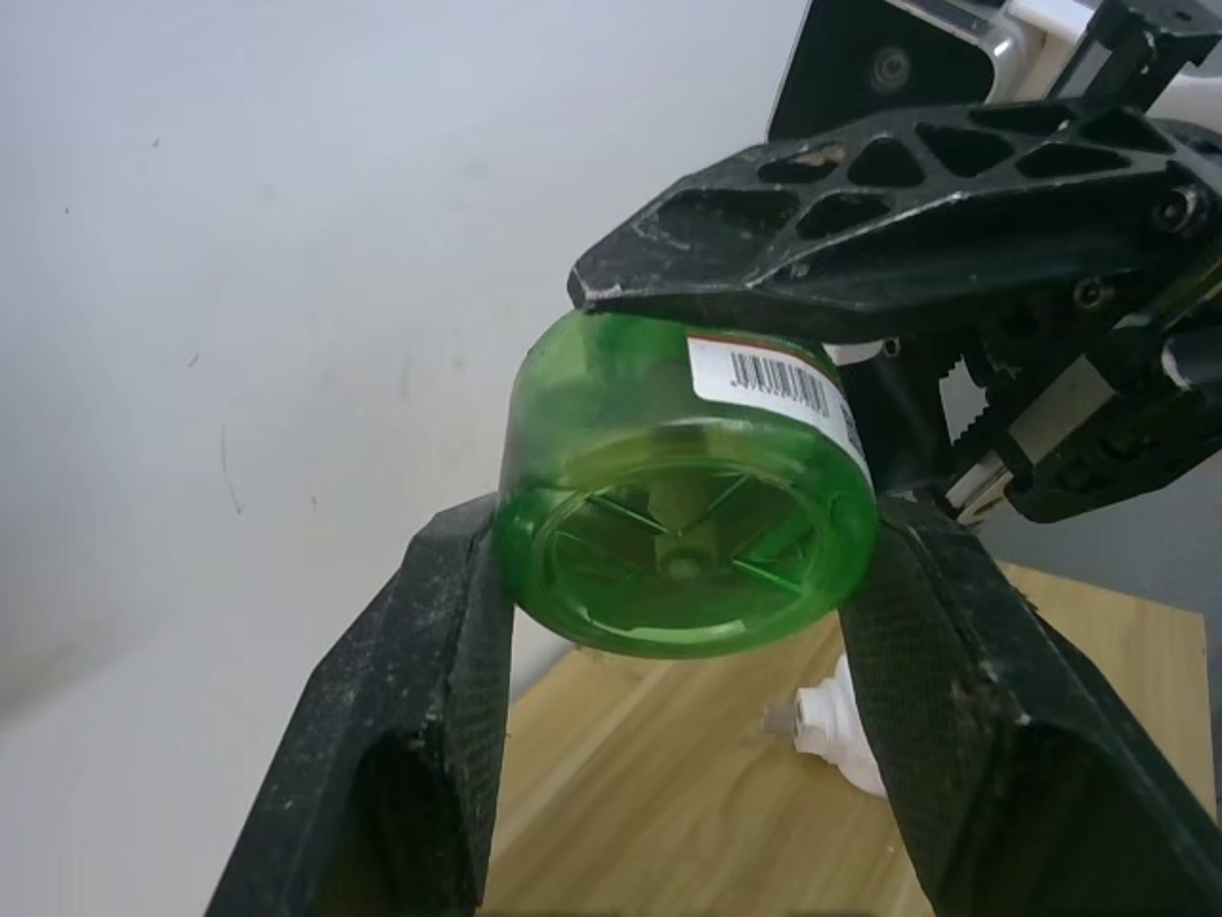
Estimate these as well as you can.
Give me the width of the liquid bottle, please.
It measures about 41mm.

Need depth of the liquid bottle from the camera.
82mm or so.

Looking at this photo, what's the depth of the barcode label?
Around 81mm.

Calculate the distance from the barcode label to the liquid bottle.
The distance is about 19mm.

